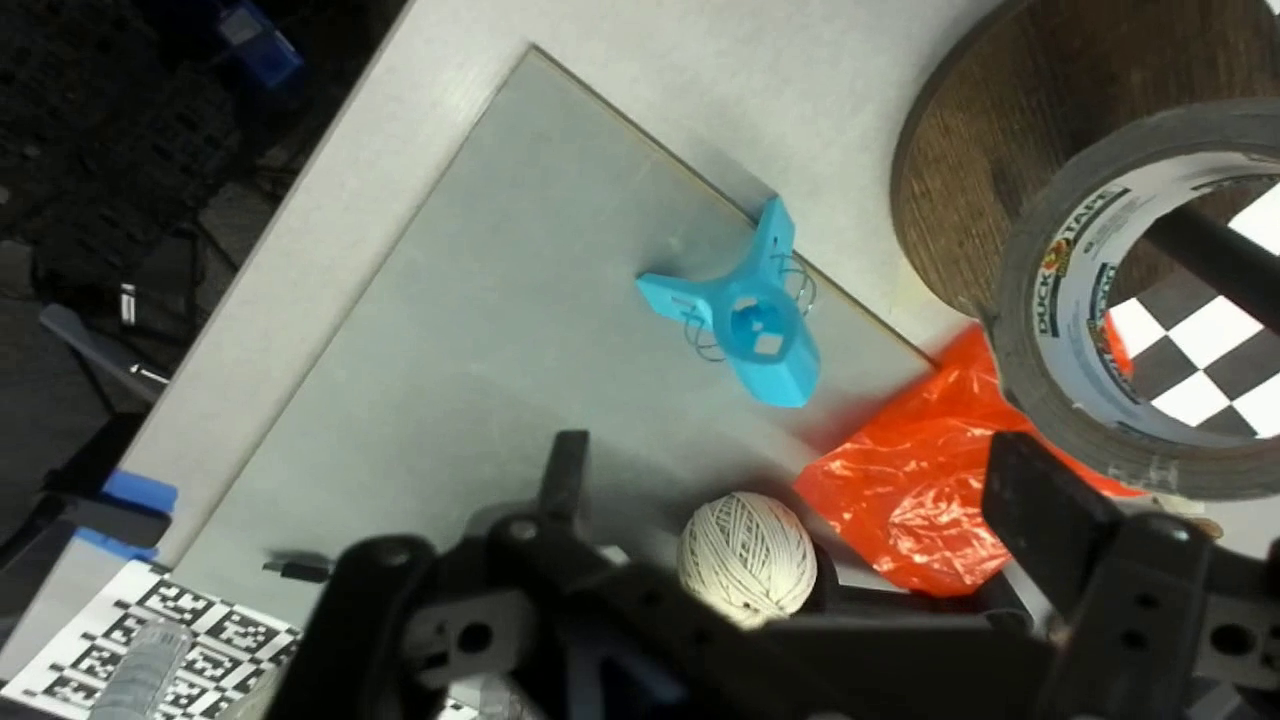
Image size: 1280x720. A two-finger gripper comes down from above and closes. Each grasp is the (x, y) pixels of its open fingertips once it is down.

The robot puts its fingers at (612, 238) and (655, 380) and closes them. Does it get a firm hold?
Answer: No

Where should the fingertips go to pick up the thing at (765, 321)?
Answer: [[703, 367], [832, 328]]

